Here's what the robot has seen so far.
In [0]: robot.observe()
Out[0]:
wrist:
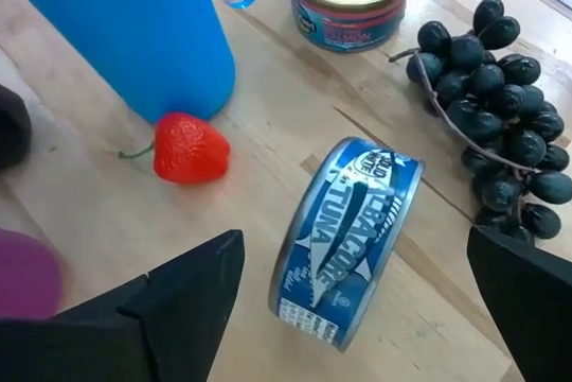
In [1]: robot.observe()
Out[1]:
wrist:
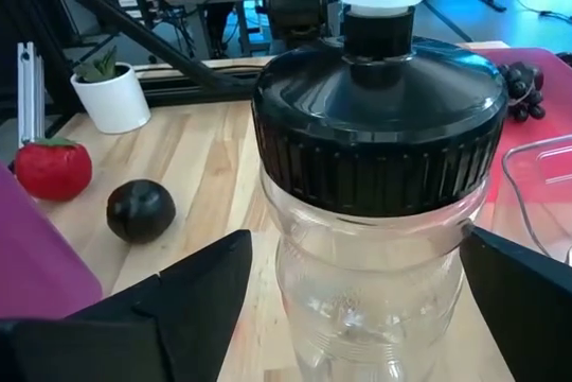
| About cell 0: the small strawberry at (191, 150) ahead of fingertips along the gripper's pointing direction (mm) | 82 |
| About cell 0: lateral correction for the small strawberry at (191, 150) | left |
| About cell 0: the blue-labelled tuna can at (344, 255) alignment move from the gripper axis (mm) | 6 to the left, then 3 down |
